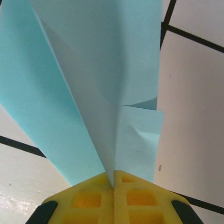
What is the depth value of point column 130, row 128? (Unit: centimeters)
10.6 centimeters

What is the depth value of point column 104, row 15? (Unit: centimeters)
11.1 centimeters

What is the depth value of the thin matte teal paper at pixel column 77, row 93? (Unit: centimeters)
10.6 centimeters

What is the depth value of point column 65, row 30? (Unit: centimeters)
10.6 centimeters

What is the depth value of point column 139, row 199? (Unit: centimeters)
7.2 centimeters

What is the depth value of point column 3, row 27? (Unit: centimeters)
10.6 centimeters

